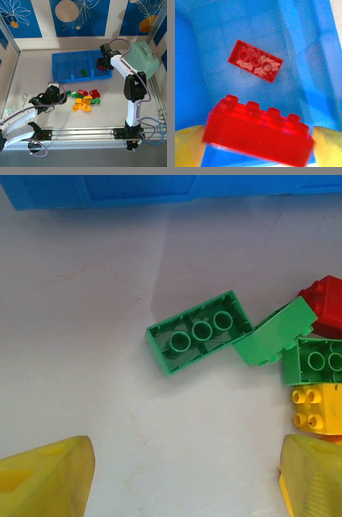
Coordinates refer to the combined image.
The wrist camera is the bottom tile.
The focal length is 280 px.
The gap from the gripper tips to the upturned green brick @ [199, 332] is around 4 inches.
